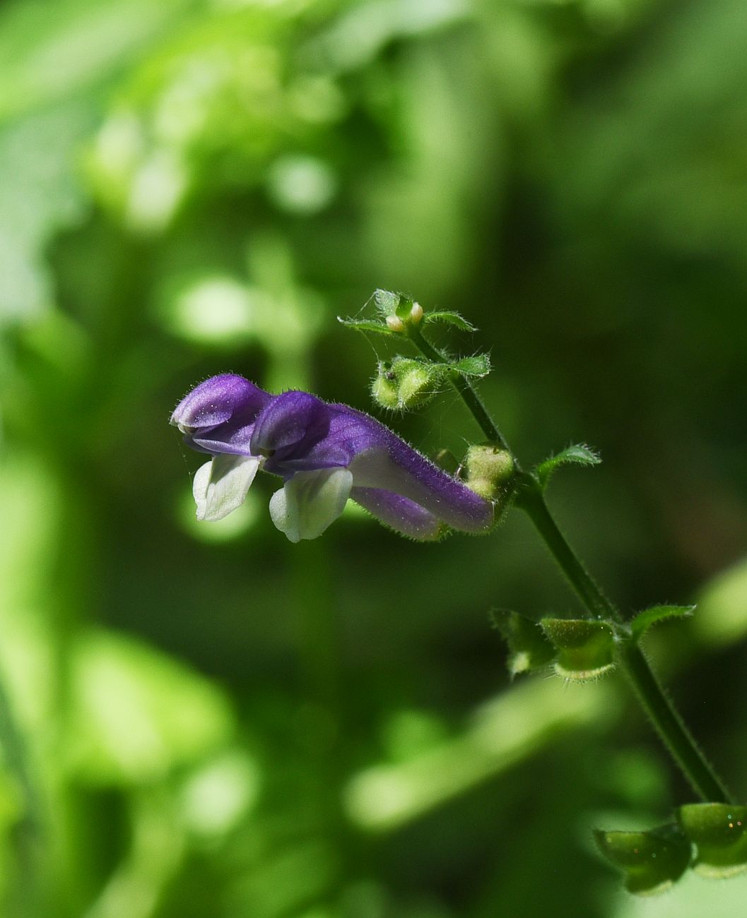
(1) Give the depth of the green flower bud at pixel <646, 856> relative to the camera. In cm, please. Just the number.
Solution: 10.2
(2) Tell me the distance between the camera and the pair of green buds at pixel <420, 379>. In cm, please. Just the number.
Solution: 9.6
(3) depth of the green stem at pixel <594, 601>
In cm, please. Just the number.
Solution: 9.9
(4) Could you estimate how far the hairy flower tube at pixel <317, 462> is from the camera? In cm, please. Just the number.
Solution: 9.8
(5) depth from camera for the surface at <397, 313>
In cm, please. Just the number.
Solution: 9.6
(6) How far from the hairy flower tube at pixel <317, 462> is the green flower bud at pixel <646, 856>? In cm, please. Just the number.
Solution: 3.1
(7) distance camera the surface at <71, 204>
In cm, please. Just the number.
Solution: 14.5
